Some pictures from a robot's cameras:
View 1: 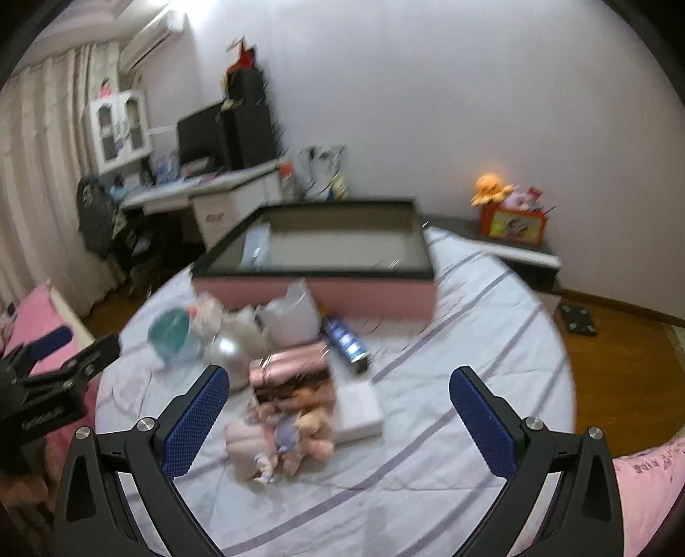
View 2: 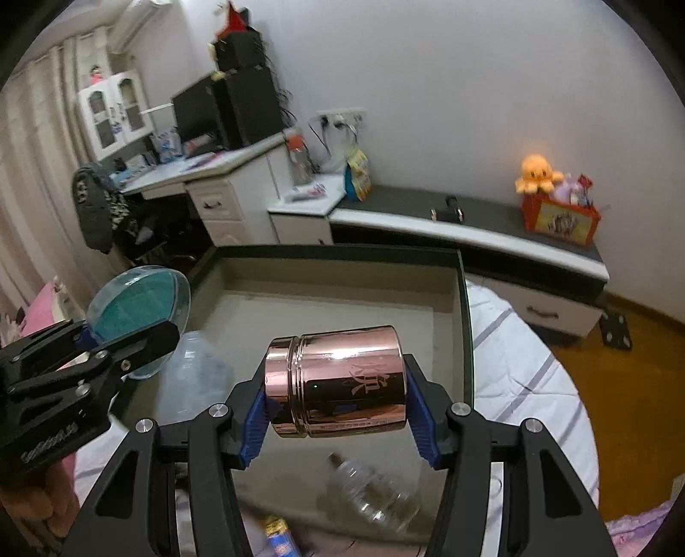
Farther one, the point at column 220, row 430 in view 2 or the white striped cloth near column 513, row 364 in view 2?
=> the white striped cloth near column 513, row 364 in view 2
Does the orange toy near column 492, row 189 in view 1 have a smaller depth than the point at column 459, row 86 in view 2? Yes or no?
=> no
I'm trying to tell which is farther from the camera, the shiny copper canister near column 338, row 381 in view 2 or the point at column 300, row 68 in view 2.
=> the point at column 300, row 68 in view 2
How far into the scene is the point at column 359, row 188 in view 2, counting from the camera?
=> about 1.117 m
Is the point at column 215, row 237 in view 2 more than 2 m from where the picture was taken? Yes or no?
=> no
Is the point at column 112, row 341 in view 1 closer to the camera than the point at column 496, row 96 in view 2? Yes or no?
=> yes
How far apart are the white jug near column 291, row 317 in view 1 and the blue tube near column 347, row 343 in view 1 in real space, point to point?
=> about 0.055 m
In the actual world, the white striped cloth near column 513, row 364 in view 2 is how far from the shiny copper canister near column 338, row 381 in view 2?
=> about 0.190 m
